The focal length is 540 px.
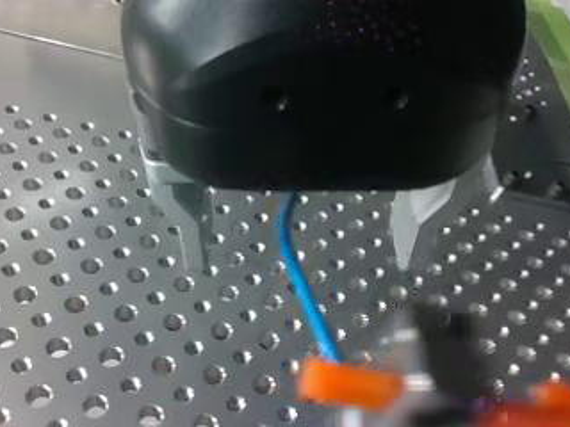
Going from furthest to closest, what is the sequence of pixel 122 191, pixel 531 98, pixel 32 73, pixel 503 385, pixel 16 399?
pixel 531 98 > pixel 32 73 > pixel 122 191 > pixel 503 385 > pixel 16 399

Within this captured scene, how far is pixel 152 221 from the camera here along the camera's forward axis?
0.26 metres

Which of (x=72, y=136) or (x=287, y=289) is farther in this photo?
(x=72, y=136)

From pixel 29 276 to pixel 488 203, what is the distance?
250mm

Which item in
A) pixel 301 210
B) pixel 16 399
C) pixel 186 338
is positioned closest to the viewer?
pixel 16 399

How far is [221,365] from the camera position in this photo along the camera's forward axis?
21.3cm

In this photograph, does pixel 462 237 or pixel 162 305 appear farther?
pixel 462 237

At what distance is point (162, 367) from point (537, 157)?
0.922 feet

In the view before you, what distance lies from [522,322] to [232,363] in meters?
0.14

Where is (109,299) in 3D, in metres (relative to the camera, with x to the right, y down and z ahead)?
(-0.073, 0.036, 0.222)

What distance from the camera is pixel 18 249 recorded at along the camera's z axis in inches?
8.96

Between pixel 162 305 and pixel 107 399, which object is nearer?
pixel 107 399

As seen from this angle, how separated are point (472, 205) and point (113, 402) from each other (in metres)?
0.23

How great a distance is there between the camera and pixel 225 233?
0.26 metres

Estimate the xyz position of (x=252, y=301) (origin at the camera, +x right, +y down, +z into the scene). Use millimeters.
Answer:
(-15, 39, 237)

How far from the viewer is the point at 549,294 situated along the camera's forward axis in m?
0.29

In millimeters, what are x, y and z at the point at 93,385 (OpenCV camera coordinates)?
(-71, 63, 196)

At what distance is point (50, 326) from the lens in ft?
0.68

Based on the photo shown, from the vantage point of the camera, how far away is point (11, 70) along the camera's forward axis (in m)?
0.31

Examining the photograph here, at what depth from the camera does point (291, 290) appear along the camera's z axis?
0.25 meters

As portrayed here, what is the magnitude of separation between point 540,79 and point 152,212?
34.6cm

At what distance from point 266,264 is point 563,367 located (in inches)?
5.69

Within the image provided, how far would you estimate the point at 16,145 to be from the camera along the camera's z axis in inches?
10.60
